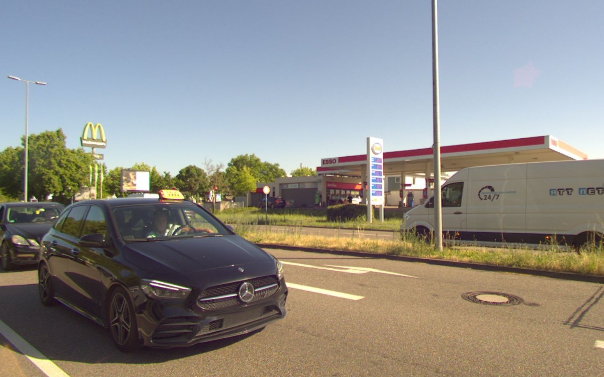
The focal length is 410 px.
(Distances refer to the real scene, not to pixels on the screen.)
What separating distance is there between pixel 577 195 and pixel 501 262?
319 cm

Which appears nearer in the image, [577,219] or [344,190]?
[577,219]

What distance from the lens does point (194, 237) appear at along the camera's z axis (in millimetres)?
5018

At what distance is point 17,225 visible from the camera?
984cm

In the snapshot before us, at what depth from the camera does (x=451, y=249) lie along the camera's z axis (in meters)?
9.62

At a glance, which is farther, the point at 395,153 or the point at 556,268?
the point at 395,153

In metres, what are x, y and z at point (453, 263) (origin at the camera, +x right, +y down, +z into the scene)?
(3.26, 1.58, 8.63)

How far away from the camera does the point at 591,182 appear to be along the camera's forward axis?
30.7 feet

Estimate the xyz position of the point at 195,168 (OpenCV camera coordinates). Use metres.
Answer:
(-18.81, -3.43, 74.30)

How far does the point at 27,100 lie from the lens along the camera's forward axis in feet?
103

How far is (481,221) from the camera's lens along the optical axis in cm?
1105

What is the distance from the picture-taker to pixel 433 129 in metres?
9.60

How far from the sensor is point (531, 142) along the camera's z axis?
30.6 m

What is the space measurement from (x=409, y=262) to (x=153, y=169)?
6945 centimetres

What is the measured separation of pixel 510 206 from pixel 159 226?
8814mm

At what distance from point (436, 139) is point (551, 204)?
337cm

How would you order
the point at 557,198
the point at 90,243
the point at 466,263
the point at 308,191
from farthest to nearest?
the point at 308,191 > the point at 557,198 > the point at 466,263 > the point at 90,243

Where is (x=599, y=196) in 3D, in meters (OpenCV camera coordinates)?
(6.94, 0.18, 9.19)

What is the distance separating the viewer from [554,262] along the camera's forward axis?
753cm

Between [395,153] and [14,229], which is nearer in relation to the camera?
[14,229]

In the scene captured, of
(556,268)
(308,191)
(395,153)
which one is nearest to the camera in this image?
(556,268)

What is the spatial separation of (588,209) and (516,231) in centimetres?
171

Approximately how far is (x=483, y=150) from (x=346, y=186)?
2707 cm
